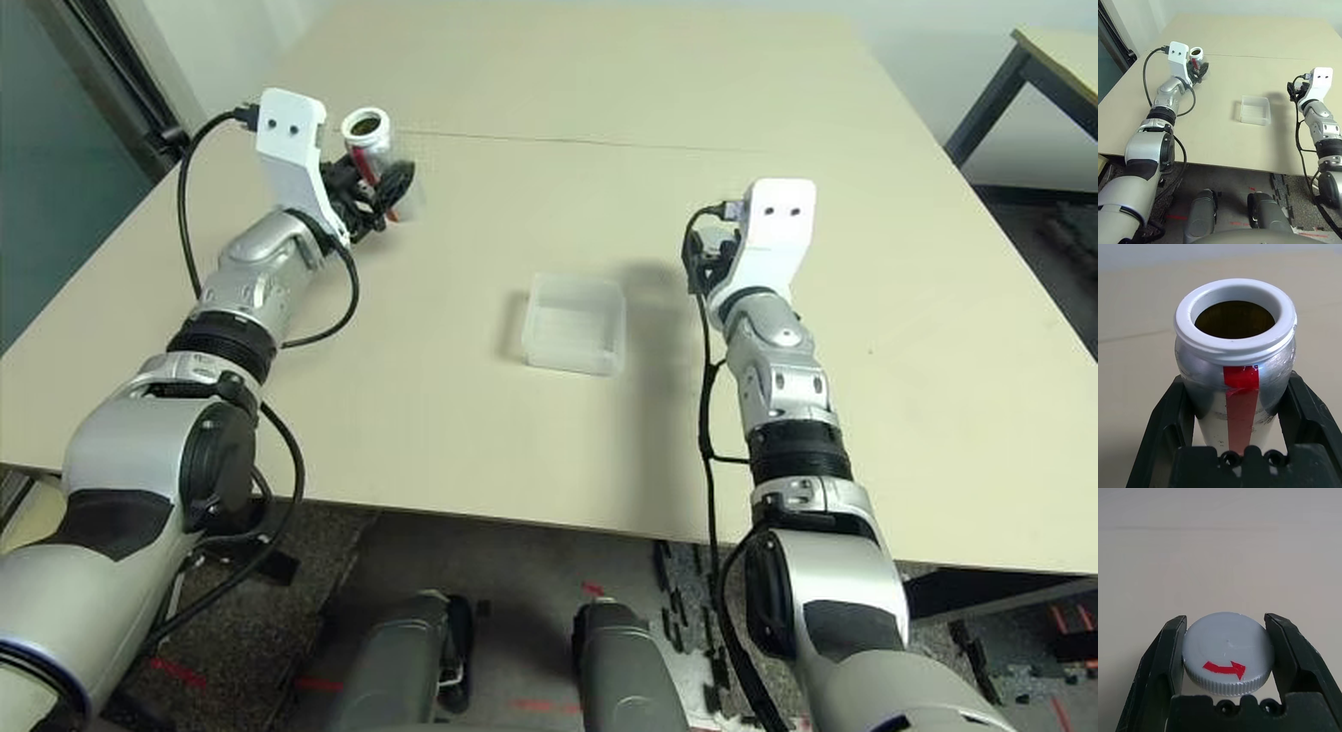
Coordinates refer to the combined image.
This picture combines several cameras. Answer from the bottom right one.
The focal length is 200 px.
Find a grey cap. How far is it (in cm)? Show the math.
Pixel: (1227, 653)
Edge pixels: (1182, 654), (1273, 654)
Span in pixels = 1273 - 1182 = 91 px
Actual span ≈ 4.8 cm
Distance from the camera = focal length × actual span / span in pixels = 200 × 4.8 / 91 = 10.5 cm
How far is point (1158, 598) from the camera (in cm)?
25.3
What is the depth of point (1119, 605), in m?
0.245
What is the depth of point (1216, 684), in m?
0.091
